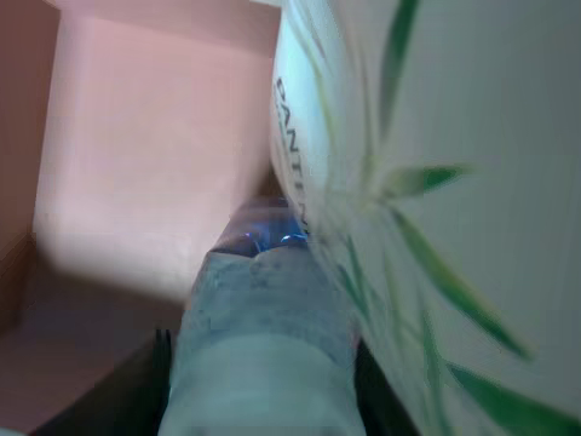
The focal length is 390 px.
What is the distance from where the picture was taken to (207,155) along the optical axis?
0.216m

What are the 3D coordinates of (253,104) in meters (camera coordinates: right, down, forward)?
(-0.020, -0.061, 0.211)

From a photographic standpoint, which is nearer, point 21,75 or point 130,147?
point 21,75

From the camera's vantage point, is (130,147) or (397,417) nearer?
(397,417)

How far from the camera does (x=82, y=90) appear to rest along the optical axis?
21.0 centimetres

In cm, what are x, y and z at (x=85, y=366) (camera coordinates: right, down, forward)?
(-11.7, 8.4, 21.5)

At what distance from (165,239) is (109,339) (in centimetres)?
7.5

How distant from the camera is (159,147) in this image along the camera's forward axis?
215 mm

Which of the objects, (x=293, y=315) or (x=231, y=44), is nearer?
(x=293, y=315)

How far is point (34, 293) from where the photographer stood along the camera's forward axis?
0.231 m

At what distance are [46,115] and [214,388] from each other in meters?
0.208

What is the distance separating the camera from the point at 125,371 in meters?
0.071

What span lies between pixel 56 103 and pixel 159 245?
9.8 centimetres

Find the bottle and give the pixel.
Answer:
(462, 182)

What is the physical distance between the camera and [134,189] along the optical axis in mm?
220

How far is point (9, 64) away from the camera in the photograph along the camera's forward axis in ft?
0.558

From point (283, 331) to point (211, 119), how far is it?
16.0cm

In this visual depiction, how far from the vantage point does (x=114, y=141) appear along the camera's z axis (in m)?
0.215
